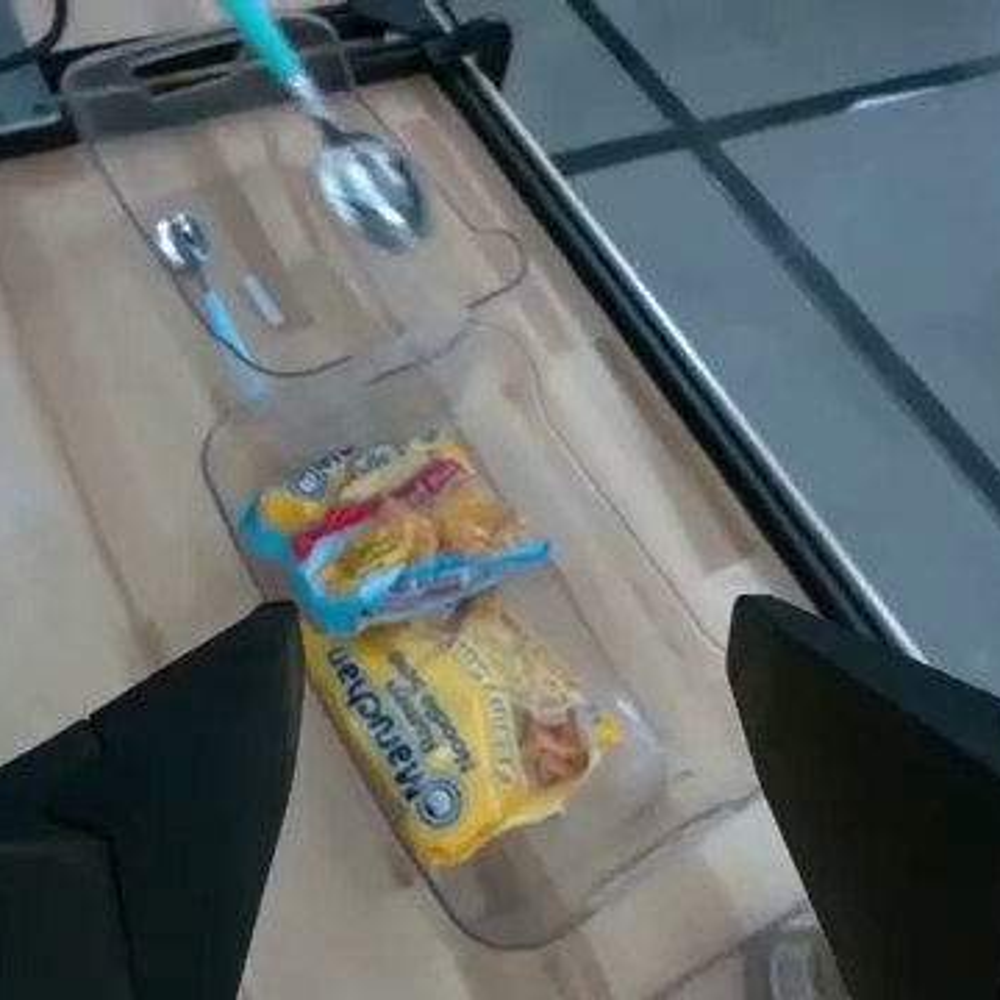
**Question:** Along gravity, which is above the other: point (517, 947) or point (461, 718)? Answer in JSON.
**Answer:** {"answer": "point (461, 718)"}

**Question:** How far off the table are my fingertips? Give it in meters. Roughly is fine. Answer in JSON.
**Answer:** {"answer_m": 0.35}

